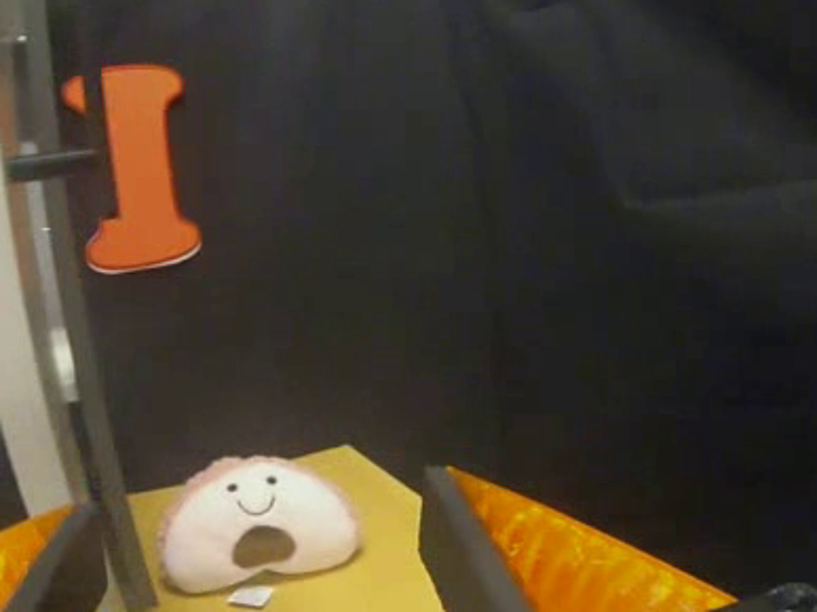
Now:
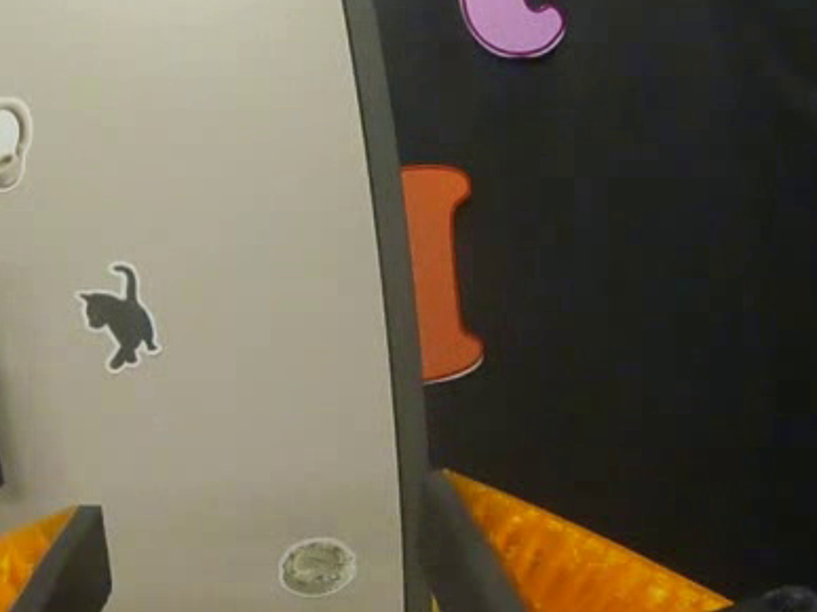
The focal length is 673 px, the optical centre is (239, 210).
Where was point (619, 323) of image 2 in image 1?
[331, 215]
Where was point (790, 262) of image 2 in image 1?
[504, 161]
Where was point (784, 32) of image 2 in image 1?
out of view
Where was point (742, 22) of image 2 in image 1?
out of view
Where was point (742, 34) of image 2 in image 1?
out of view
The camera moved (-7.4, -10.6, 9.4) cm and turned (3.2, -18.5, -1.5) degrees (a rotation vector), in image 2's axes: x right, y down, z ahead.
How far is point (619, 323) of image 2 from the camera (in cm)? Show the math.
Match in image 1: (331, 215)
Lens distortion: too large to triangulate
Depth ≈ 80.3 cm
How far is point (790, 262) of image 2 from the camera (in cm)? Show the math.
Match in image 1: (504, 161)
Lens distortion: too large to triangulate
Depth ≈ 72.4 cm
